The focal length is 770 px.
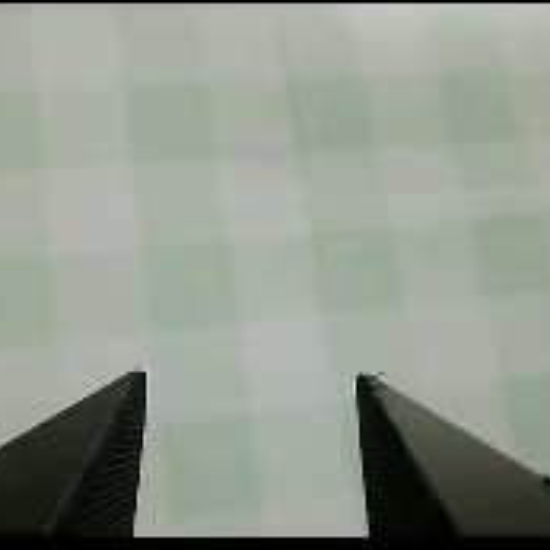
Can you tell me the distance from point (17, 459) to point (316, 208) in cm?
27.8

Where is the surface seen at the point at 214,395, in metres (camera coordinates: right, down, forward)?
(-0.026, 0.052, 0.325)

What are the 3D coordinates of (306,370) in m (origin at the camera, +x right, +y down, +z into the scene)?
(0.014, 0.042, 0.335)

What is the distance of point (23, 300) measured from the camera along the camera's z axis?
12.61 inches

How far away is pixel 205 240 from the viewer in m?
0.34

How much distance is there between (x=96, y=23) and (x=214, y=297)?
140 millimetres

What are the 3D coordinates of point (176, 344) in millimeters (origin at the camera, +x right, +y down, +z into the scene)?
(-42, 30, 328)

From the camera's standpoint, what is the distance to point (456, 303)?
0.36m

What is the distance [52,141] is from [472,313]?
0.21 meters

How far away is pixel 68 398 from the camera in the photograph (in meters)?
0.31

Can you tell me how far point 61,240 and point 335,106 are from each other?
0.471ft

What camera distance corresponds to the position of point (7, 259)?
323 millimetres

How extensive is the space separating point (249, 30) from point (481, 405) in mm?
208

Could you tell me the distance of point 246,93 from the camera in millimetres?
361

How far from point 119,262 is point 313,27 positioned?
0.15 metres

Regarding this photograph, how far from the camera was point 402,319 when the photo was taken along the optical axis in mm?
349

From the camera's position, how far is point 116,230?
13.18 inches

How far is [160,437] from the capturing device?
31.6cm
